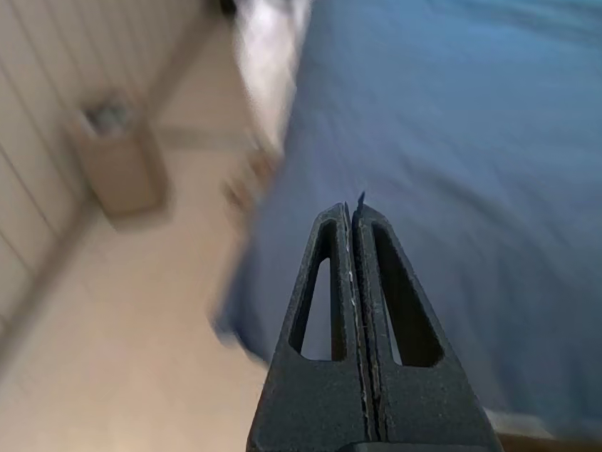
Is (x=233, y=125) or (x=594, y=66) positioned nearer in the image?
(x=594, y=66)

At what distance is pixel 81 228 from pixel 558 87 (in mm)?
1299

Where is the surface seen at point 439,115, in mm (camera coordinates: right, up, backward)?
(136, 108, -458)

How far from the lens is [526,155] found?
413mm

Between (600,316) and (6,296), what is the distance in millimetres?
1211

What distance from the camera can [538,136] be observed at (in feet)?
1.400

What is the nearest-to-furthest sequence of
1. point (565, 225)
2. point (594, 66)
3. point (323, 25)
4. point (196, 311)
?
point (565, 225), point (594, 66), point (323, 25), point (196, 311)

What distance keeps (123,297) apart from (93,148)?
400mm

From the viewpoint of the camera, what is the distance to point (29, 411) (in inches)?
40.47

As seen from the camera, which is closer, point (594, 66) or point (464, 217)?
point (464, 217)

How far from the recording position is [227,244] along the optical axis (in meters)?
1.324

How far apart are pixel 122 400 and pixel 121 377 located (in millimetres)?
57

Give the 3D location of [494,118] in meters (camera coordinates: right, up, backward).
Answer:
(0.187, 0.104, -0.450)

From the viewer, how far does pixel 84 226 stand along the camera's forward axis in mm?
1398

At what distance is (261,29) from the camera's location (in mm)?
983

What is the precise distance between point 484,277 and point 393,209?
0.096m

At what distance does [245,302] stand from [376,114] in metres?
0.234

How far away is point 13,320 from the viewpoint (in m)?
1.137

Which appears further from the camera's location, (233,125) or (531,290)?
(233,125)

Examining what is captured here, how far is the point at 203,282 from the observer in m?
1.240

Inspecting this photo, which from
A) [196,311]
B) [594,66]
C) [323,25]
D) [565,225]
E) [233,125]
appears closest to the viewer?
[565,225]

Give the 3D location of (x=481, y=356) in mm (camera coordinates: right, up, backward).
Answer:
(170, -123, -433)

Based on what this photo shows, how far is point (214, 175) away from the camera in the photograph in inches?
60.54
